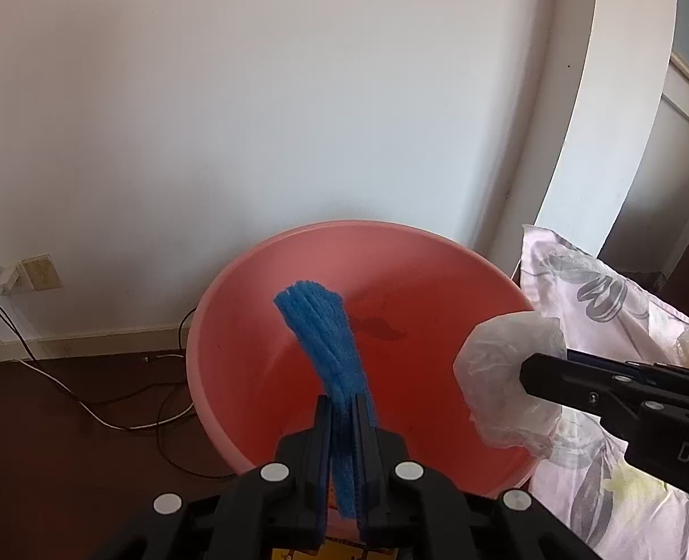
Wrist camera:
### I want to know how far the pink basin near (255, 387) is from the camera.
1. 263mm
2. 405mm
3. 171mm
4. 112mm
1.

### Q: distance between the pink basin near (255, 387) and pixel (79, 250)?
1. 285mm
2. 574mm
3. 141mm
2.

### ok so pixel (331, 550) and pixel (499, 170), which one is further away from the camera in this shot
1. pixel (331, 550)
2. pixel (499, 170)
2.

### I'd like the distance from the camera to pixel (79, 250).
1. 361mm
2. 558mm
3. 863mm
4. 234mm
2.

### Ranking pixel (508, 353) and pixel (615, 440) by distance from the camera, which comes out farther?
1. pixel (508, 353)
2. pixel (615, 440)
2.

### Q: distance between pixel (453, 126) and pixel (508, 353)?
1. 547mm
2. 300mm
1.

### What is the depth value of pixel (453, 126)?
1. 571mm
2. 279mm
3. 399mm
1.

### Does pixel (484, 48) sit beyond the 800mm mark from the camera?
1. Yes
2. No
2.

